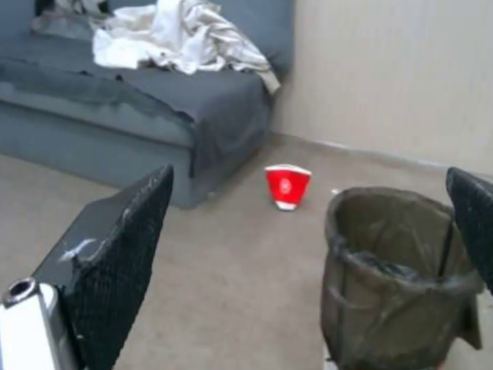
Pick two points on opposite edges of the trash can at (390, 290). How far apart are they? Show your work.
Real size: about 21.6 cm
Edge pixels: (322, 287), (475, 295)
Size in the image = sqrt((475 - 322)^2 + (295 - 287)^2) = 153 px
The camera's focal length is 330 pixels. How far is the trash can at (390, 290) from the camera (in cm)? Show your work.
Distance = focal length * real size / size in the image = 330 * 21.6 / 153 = 46.6 cm
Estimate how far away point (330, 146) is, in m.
1.59
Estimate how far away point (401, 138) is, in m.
1.51
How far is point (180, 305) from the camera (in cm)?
71.7
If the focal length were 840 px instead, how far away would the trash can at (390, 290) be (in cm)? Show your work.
Distance = focal length * real size / size in the image = 840 * 21.6 / 153 = 118.6 cm
